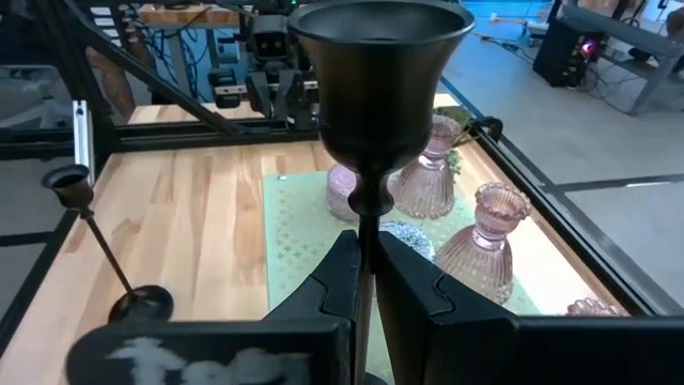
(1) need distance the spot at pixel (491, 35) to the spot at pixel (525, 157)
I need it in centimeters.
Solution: Looks like 252.1 centimeters.
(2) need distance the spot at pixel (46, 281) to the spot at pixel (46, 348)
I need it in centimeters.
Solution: Looks like 9.7 centimeters.
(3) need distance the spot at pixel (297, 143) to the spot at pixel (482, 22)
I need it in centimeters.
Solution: Looks like 468.3 centimeters.
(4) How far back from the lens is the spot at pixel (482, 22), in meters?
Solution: About 4.437 meters.
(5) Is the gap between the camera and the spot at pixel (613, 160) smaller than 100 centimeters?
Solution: No.
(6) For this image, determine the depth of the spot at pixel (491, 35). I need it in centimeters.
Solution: Estimated at 408.9 centimeters.
